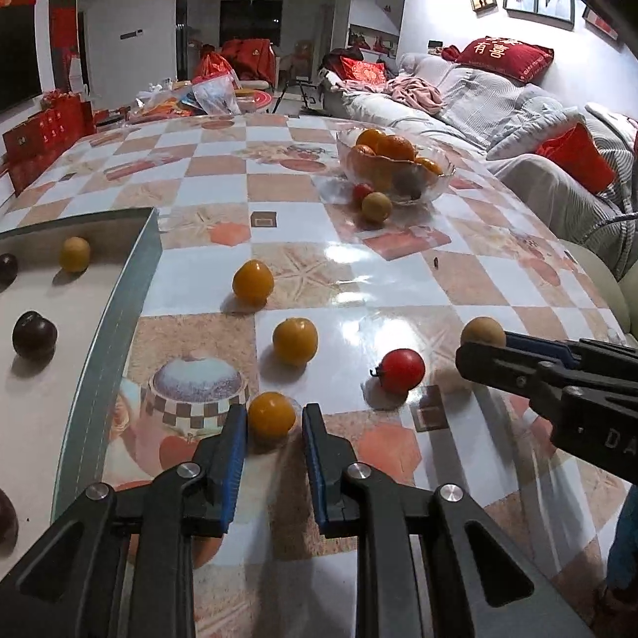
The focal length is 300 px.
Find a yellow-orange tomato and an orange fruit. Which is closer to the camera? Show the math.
Yellow-orange tomato: pixel (295, 337), depth ~ 13.6 cm
Orange fruit: pixel (271, 412), depth ~ 11.6 cm
Depths: 11.6 < 13.6
Answer: orange fruit
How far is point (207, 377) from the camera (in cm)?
14.1
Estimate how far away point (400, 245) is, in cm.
21.6
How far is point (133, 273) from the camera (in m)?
0.143
